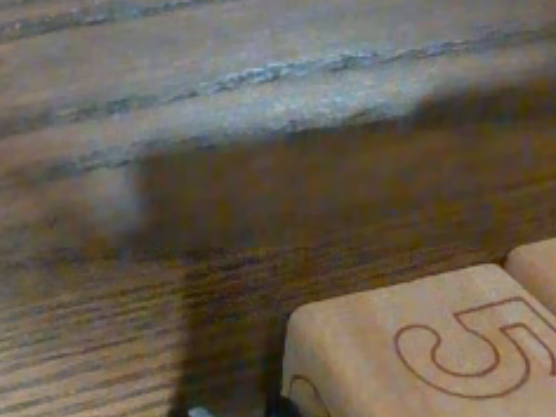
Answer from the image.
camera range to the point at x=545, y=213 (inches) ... 4.0
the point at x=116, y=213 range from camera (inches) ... 3.0
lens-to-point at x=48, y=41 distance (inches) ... 2.5
